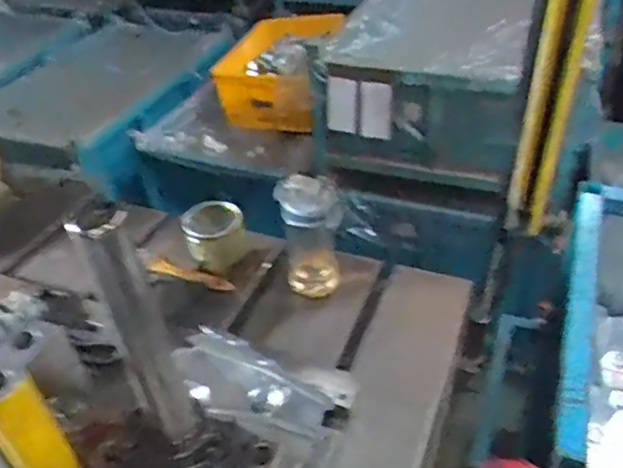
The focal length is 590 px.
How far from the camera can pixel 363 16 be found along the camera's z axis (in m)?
1.980

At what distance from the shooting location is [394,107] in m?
1.605

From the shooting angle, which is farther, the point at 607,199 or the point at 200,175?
the point at 200,175

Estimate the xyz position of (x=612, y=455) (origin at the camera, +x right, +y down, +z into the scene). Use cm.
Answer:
(52.8, 38.8, 102.5)

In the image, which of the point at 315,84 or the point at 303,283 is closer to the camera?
the point at 303,283

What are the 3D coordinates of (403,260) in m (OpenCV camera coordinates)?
(0.324, 0.094, 2.052)

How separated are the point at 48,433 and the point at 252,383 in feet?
0.792

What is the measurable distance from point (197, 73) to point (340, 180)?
2.854ft

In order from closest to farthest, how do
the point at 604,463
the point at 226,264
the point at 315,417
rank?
1. the point at 315,417
2. the point at 226,264
3. the point at 604,463

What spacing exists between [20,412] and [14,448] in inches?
1.67

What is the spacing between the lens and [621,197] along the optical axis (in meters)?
1.037

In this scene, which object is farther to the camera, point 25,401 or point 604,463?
point 604,463

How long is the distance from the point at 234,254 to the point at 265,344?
133 mm

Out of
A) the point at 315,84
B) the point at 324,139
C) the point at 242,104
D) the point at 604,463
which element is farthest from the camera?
the point at 242,104

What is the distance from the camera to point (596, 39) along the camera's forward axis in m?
1.341

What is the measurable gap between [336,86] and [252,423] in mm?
1159

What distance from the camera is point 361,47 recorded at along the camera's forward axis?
1.905 metres

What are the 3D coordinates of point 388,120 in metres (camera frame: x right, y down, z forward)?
(0.211, -0.311, 1.607)

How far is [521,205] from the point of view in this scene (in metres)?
0.856

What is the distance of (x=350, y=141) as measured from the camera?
1.742 meters

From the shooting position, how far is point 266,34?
2617mm

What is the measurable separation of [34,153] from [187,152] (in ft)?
1.799

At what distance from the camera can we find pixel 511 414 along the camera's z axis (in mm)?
1626
